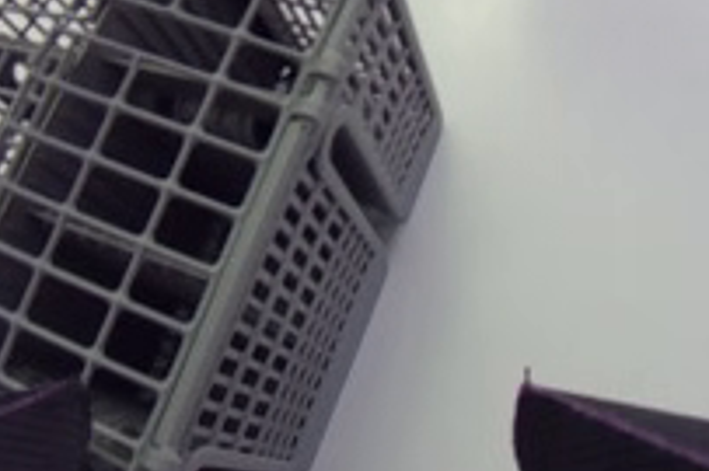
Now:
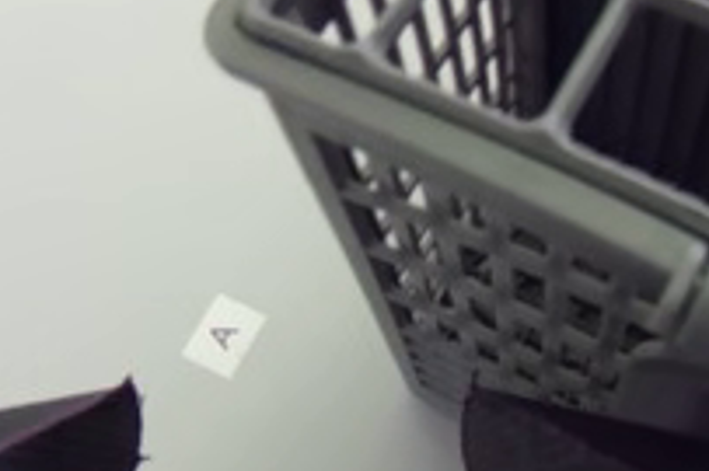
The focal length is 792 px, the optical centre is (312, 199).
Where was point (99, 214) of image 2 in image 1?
out of view
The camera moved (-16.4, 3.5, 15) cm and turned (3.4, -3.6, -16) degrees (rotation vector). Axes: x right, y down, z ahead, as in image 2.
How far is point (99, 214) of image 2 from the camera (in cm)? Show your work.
In image 1: out of view, so can't triangulate
Estimated depth ≈ 21.7 cm
